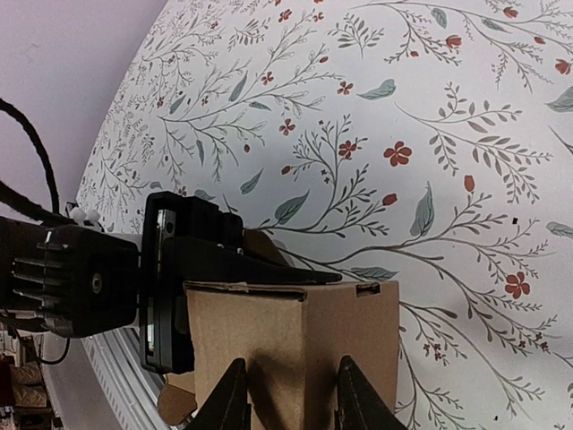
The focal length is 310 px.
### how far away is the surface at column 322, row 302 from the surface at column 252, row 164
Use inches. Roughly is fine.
about 7 inches

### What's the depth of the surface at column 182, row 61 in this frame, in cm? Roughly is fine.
about 37 centimeters

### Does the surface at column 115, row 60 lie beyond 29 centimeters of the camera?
yes

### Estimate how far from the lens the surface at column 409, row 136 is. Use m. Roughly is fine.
about 0.18 meters

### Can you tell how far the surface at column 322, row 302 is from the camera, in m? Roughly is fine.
about 0.09 meters

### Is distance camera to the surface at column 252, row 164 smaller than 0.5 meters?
yes

